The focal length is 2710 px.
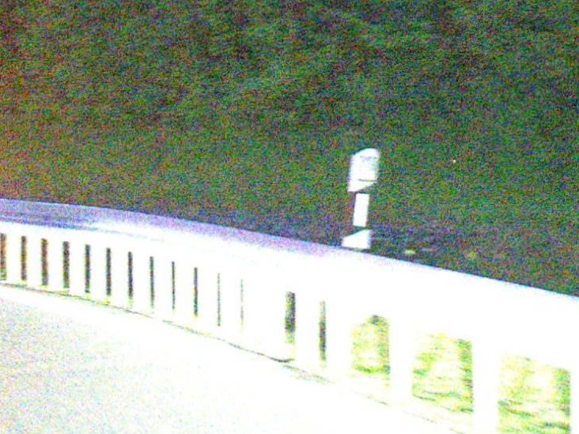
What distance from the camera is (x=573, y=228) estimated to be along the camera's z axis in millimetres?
18378

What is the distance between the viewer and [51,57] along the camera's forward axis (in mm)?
34015

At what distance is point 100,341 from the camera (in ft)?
60.9

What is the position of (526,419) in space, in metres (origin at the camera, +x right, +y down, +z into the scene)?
(1.20, 1.02, 13.81)

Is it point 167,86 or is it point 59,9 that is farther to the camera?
point 59,9

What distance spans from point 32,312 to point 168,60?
412 inches

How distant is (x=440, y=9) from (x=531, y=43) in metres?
2.20

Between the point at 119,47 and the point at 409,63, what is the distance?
6927 millimetres

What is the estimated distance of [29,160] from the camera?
31.2 meters

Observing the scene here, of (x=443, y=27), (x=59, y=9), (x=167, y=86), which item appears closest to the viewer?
(x=443, y=27)

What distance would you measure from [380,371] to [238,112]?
1373cm

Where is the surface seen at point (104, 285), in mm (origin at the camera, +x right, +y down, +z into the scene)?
(-1540, 566, 22452)

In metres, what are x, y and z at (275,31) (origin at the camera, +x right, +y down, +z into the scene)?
(-0.16, -2.11, 30.92)

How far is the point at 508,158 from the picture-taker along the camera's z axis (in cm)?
2284

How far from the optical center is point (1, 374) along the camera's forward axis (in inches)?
648

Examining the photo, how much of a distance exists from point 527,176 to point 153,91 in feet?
35.1

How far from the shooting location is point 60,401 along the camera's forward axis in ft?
48.9

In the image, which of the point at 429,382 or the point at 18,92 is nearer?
the point at 429,382

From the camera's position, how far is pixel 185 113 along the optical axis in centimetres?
3090

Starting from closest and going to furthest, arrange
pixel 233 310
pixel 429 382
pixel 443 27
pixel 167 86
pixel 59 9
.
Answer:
pixel 429 382
pixel 233 310
pixel 443 27
pixel 167 86
pixel 59 9

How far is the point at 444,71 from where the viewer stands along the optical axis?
25.3 m

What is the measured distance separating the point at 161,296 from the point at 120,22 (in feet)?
42.5
